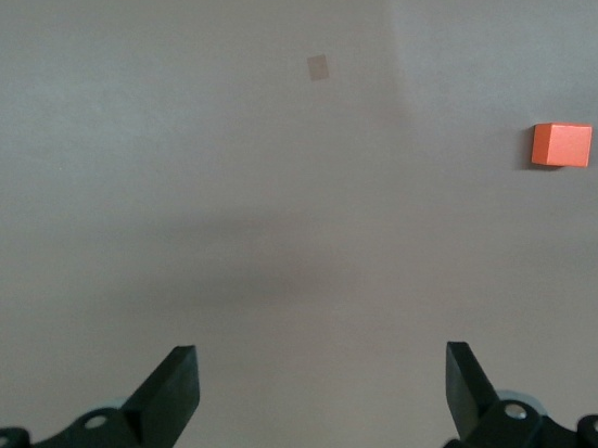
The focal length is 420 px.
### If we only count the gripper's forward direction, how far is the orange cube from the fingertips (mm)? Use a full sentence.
The orange cube lies ahead of the gripper tips, along the gripper axis, by 331 mm.

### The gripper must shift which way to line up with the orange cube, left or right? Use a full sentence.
The orange cube is positioned to the gripper's right.

